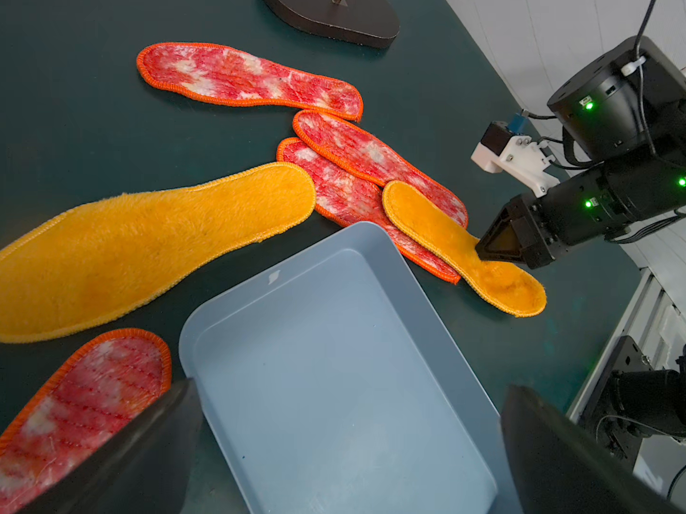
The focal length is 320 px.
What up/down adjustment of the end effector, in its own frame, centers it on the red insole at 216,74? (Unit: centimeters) Up by 6.6 cm
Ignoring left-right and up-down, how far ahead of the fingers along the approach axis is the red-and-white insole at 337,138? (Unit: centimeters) ~29.3 cm
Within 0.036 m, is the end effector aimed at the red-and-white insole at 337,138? Yes
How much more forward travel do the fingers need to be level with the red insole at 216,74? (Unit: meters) ~0.291 m
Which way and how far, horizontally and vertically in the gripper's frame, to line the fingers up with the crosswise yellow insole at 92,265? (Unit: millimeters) Left by 175 mm and down by 34 mm
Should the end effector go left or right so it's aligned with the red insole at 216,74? Left
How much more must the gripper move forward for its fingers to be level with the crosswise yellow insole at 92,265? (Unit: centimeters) ~11.8 cm
